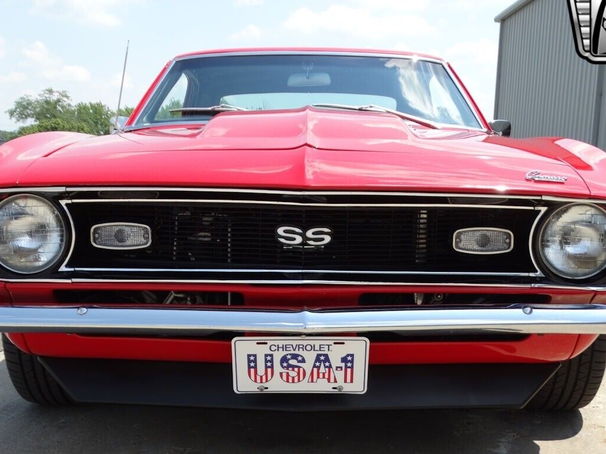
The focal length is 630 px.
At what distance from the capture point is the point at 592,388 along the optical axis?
7.54 feet

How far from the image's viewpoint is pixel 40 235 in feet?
5.98

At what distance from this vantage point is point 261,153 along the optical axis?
1.83m

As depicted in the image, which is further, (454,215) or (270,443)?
(270,443)

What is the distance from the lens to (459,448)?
220 cm

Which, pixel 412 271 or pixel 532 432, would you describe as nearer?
pixel 412 271

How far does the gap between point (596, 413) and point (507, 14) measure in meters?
17.6

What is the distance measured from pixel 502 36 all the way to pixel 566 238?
18.4m

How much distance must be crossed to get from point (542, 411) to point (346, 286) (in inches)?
48.8

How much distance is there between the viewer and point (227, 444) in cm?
218

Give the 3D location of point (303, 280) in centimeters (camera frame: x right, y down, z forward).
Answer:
(0, 15, 176)

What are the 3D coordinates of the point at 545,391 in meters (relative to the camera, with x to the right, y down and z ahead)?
(0.90, 0.61, 2.34)

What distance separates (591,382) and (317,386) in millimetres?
1132

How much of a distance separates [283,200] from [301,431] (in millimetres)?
999

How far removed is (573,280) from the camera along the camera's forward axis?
1846 mm

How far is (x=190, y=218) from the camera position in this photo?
6.01 feet

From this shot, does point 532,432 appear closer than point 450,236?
No

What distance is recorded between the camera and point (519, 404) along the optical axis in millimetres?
1915

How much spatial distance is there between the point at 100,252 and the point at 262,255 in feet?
1.59

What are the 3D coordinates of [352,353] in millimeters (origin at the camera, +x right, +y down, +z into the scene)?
(135, 347, 1730)

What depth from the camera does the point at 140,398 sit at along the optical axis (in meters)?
1.87
